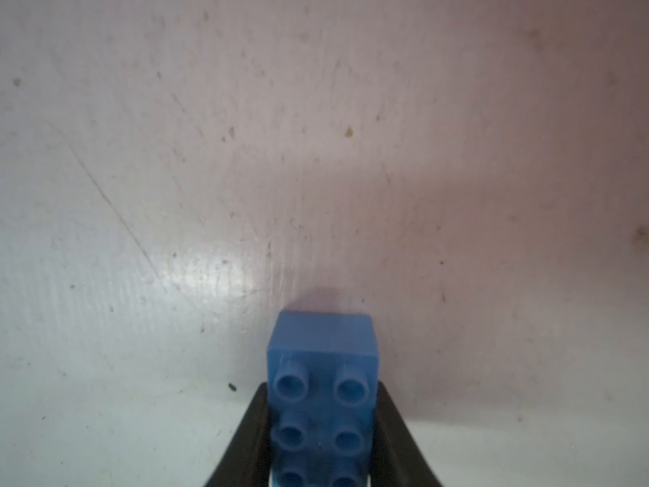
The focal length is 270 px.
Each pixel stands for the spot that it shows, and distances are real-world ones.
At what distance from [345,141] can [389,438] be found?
0.074 meters

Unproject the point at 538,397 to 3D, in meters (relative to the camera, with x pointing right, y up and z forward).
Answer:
(0.077, -0.052, 0.101)

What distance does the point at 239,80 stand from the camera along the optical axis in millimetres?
74

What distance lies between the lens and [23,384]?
0.106m

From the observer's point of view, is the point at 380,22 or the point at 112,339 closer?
the point at 380,22

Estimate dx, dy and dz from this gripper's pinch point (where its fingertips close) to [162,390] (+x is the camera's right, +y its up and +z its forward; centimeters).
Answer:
(-5.9, -0.4, 1.0)

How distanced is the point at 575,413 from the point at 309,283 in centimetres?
10.7

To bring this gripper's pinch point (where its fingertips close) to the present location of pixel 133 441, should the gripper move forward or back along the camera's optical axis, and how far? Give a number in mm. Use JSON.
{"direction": "forward", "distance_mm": 18}

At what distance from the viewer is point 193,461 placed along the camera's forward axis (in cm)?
11.5

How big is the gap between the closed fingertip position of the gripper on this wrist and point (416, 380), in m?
0.038

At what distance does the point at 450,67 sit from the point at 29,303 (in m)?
0.155

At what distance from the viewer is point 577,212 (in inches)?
3.26

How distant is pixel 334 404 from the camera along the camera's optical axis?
0.258 feet

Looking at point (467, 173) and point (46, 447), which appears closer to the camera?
point (467, 173)

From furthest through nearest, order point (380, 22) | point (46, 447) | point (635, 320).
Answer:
point (46, 447)
point (635, 320)
point (380, 22)

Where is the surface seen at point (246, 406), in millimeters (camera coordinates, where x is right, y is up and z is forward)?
(-31, -60, 106)

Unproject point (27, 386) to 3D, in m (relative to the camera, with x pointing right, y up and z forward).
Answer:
(-0.120, -0.054, 0.106)

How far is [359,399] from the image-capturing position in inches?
2.98

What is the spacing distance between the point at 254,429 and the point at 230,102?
83 millimetres

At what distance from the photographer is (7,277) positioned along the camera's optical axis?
0.092 meters

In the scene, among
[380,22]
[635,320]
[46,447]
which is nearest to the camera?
[380,22]

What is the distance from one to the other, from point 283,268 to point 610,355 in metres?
0.113

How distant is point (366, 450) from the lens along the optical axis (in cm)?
8.2

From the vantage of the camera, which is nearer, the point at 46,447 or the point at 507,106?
the point at 507,106

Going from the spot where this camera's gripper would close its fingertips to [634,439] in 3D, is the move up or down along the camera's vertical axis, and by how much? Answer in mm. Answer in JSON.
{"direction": "down", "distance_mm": 17}

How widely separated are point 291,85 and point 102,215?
2.80 inches

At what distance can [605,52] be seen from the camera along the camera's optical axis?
0.072m
